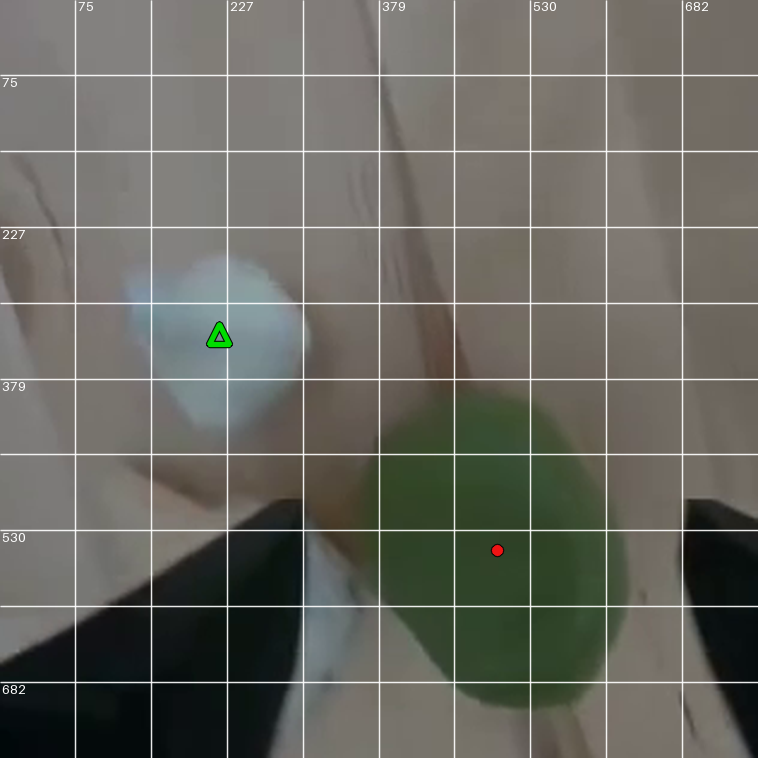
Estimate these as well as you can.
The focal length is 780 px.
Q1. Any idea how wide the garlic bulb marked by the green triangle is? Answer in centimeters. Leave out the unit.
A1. 2.9

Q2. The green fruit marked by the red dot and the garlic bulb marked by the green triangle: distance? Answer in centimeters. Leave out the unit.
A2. 6.4

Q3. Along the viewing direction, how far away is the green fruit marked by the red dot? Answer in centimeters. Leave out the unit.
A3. 13.2

